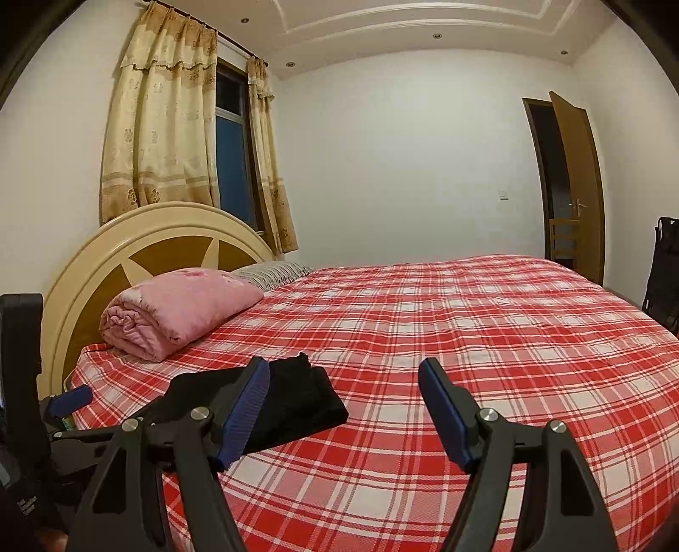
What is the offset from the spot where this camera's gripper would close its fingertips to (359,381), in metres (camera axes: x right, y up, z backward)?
(0.032, -0.137, -0.358)

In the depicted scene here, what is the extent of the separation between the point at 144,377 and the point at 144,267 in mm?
675

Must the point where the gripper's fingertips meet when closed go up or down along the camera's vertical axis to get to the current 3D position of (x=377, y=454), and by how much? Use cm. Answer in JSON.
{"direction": "down", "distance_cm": 18.5}

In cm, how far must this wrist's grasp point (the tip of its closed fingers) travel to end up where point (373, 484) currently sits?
23.9

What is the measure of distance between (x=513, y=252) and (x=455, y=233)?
0.624 metres

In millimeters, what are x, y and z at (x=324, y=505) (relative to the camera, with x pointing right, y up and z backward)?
(-20, -251, -231)

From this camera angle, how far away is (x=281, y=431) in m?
0.338

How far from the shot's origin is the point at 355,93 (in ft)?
6.866

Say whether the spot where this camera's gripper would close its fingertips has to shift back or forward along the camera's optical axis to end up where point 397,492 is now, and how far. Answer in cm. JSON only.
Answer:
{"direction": "forward", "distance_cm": 10.8}

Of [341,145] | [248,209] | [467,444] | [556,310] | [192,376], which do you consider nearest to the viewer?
[467,444]

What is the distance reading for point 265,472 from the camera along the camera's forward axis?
0.283 m

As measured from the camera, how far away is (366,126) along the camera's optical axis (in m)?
2.165

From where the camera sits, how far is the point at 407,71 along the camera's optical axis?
189.3 centimetres

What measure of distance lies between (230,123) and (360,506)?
7.586ft

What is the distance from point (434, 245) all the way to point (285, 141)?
1.863m

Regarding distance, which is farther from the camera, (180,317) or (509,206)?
(509,206)

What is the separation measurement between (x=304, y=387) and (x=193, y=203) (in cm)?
130.1

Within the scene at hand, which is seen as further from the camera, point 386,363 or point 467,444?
point 386,363

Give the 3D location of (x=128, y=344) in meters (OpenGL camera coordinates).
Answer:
(-0.682, -0.169, -0.617)

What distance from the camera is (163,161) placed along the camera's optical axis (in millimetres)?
1037

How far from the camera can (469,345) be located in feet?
1.754

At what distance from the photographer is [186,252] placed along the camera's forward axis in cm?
120.8

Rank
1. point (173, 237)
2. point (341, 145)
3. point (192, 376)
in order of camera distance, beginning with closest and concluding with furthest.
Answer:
point (192, 376)
point (173, 237)
point (341, 145)

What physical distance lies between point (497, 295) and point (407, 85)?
7.744 feet

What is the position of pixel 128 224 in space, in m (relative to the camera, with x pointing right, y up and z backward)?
(-0.954, 0.301, -0.851)

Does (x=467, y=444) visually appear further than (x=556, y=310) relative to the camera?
No

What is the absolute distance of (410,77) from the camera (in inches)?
75.08
